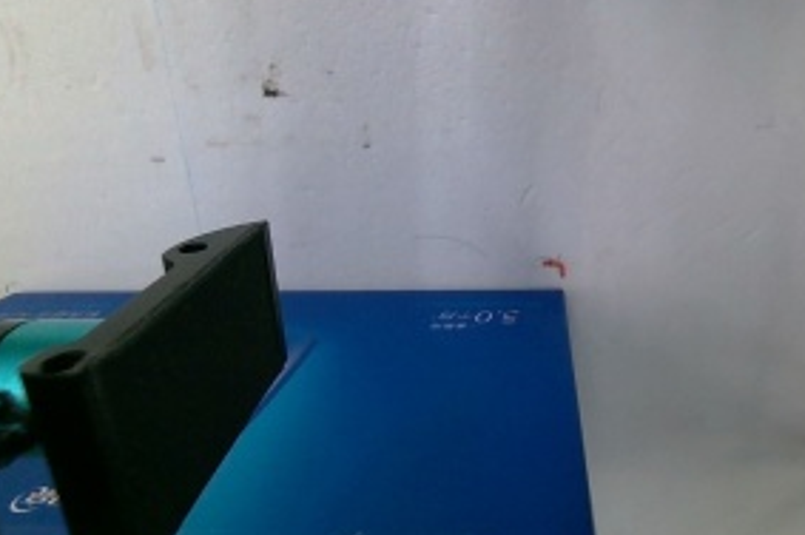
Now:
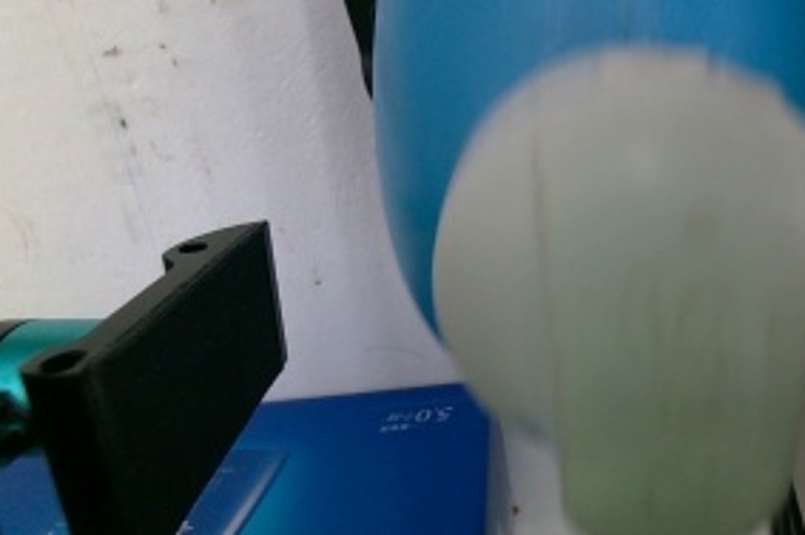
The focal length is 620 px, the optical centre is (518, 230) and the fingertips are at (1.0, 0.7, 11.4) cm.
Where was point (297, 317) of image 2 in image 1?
[336, 186]
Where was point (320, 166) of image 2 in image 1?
out of view
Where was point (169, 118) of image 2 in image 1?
out of view
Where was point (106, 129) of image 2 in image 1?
out of view
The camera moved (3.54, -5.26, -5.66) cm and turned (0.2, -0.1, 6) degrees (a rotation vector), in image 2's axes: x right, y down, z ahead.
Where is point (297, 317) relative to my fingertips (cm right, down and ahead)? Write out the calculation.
Match in image 1: (336, 186)
Lens distortion: small
With the camera's turn undone = (336, 186) rotated by (-0.2, 0.1, -6) degrees = (334, 207)
Shift in y = 207 - 317 = -110 px
Pixels from centre = 207 - 230 = -23 px
Depth = (focal length · move down - pixels from centre · move ahead) / shift = (620 · (-5.26) - (-23) · (-5.66)) / (-110) = (-3261.2 - 130.18) / (-110) = -3391.38 / (-110) = 30.8 cm
Right of the camera = (x - centre x) · depth / focal length = (297 - 518) · 30.8 / 620 = -11.0 cm
Down from the camera = (y - centre y) · depth / focal length = (317 - 230) · 30.8 / 620 = 4.3 cm
Offset = (right, down, depth) - fingertips = (-11.0, 4.3, 30.8) - (1.0, 0.7, 11.4) = (-12.0, 3.6, 19.4) cm
Between the fingers? no
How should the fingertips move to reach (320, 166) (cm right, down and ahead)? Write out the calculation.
Match in image 1: out of view, so can't triangulate
Depth ≈ 28.8 cm
Right of the camera = (x - centre x) · depth / focal length = (320 - 518) · 28.8 / 620 = -9.2 cm
Down from the camera = (y - centre y) · depth / focal length = (166 - 230) · 28.8 / 620 = -3.0 cm
Offset = (right, down, depth) - fingertips = (-9.2, -3.0, 28.8) - (1.0, 0.7, 11.4) = (-10.2, -3.7, 17.4) cm
Between the fingers? no
